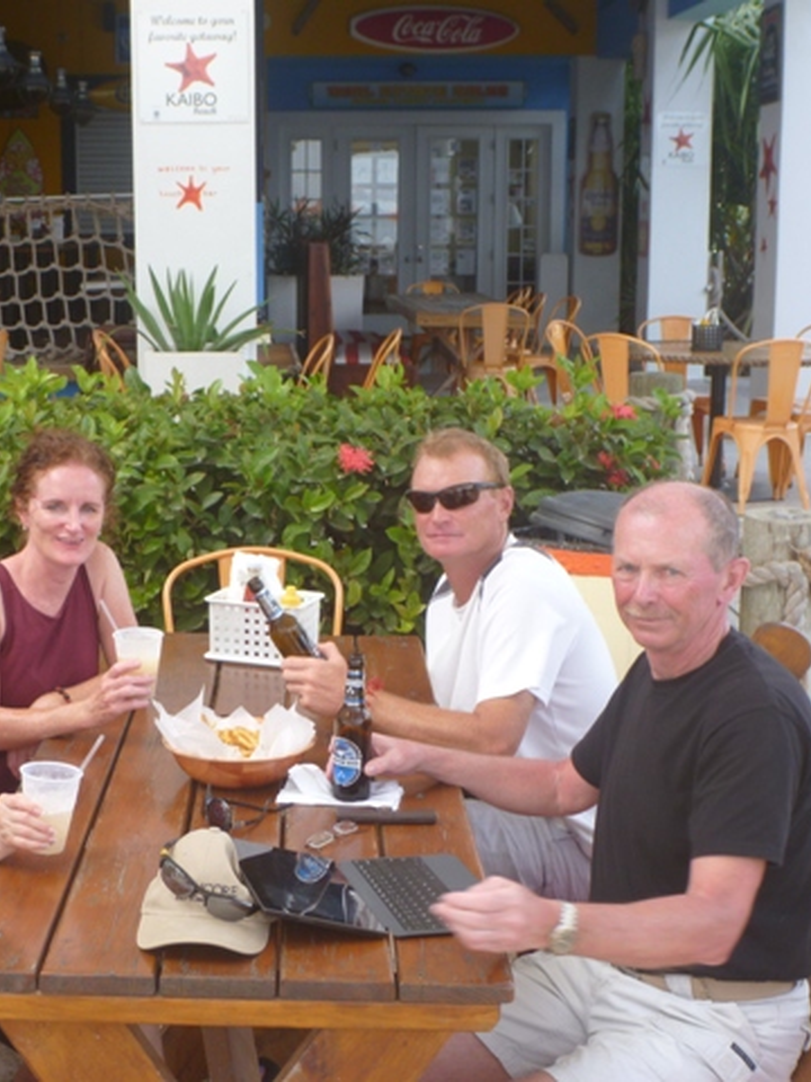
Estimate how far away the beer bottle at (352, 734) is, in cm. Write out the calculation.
Edges: (355, 649), (352, 802)
True size ≈ 24.1 cm
Size in the image = √((355 − 352)² + (802 − 649)²) = 153 px
Focal length ≈ 1710 px
Distance from the camera = focal length × true size / size in the image = 1710 × 24.1 / 153 = 269.4 cm
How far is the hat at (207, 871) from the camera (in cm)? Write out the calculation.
Edges: (137, 924), (270, 924)
True size ≈ 18.2 cm
Size in the image = 270 − 137 = 133 px
Distance from the camera = focal length × true size / size in the image = 1710 × 18.2 / 133 = 234.0 cm
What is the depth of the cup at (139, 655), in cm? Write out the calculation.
Edges: (153, 627), (153, 680)
True size ≈ 9.8 cm
Size in the image = 680 − 627 = 53 px
Distance from the camera = focal length × true size / size in the image = 1710 × 9.8 / 53 = 316.2 cm
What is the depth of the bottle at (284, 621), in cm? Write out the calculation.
Edges: (253, 574), (313, 657)
True size ≈ 19.4 cm
Size in the image = √((313 − 253)² + (657 − 574)²) = 102 px
Distance from the camera = focal length × true size / size in the image = 1710 × 19.4 / 102 = 325.2 cm
